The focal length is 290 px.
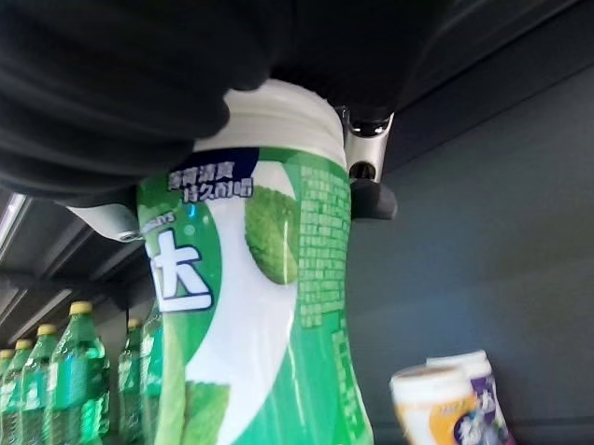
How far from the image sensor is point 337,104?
3.55 inches

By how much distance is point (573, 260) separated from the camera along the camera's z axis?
0.270 metres

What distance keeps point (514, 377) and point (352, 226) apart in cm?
23.0

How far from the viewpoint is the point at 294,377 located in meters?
0.065

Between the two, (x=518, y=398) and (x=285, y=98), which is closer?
(x=285, y=98)

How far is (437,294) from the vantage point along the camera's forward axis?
0.335 metres

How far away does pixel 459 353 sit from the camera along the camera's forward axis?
0.314m

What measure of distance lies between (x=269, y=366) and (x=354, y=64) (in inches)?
2.82

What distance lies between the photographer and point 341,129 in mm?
89

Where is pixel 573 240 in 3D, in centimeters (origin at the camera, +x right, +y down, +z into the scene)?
(24.6, 1.6, 27.1)

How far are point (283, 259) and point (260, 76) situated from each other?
0.132ft

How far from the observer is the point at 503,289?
11.77 inches

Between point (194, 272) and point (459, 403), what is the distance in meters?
0.239

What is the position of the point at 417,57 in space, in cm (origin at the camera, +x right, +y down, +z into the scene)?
(2.8, -3.8, 7.1)

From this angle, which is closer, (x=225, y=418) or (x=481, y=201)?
(x=225, y=418)

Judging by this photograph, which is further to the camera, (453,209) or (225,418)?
(453,209)

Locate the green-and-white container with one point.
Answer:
(249, 316)

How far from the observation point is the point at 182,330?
2.63 inches
